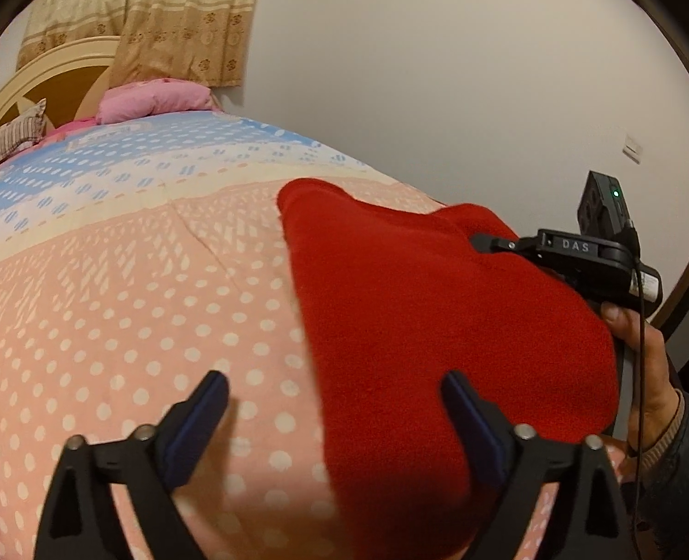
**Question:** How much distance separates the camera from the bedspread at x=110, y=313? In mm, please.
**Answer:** About 138 millimeters

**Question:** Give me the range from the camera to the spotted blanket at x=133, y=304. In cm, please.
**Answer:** About 15.1 centimeters

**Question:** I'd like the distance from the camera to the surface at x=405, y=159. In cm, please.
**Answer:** About 136.8 centimeters

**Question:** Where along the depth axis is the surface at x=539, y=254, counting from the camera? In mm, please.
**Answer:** About 159 millimeters

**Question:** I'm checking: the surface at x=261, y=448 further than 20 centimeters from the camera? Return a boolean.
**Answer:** False

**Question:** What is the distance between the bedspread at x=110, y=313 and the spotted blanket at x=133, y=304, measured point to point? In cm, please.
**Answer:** About 1.9 centimeters

